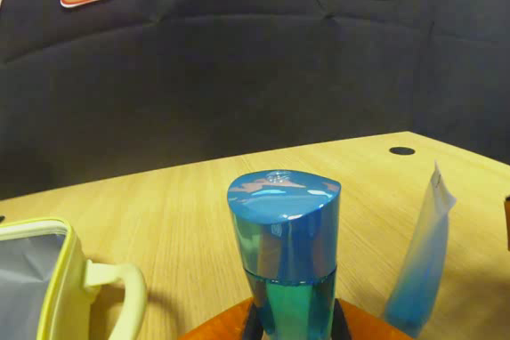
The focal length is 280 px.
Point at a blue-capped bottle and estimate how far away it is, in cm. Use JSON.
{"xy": [281, 199], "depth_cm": 9.0}
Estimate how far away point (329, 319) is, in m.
0.117
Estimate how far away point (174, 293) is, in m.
0.228
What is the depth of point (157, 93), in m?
0.479
